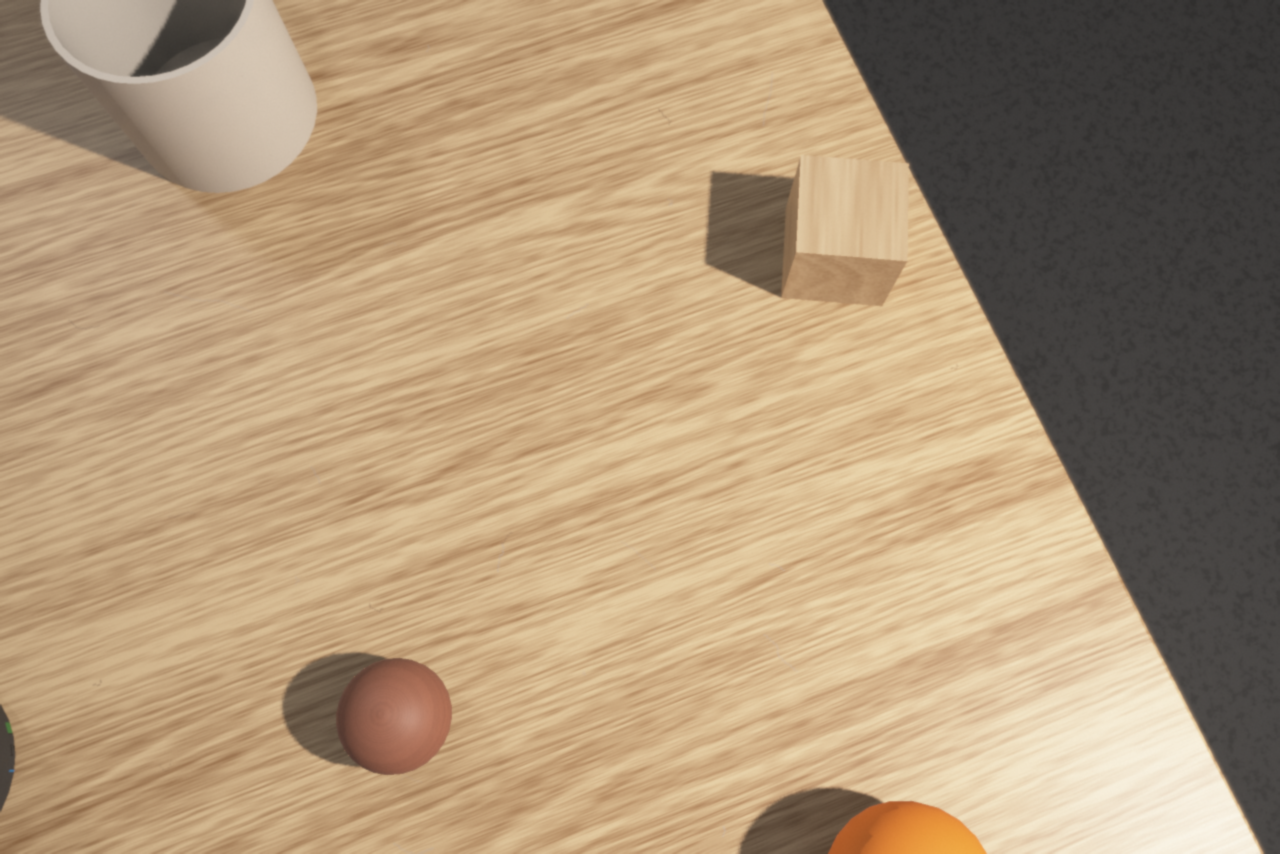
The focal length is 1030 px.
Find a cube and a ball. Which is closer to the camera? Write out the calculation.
Cube: at (845, 230), depth ≈ 42.2 cm
Ball: at (394, 716), depth ≈ 36.8 cm
Compare the depths: 36.8 < 42.2
Closer to the camera: ball
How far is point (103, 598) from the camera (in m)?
0.42
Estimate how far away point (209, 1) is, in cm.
47.2
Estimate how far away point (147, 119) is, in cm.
42.1
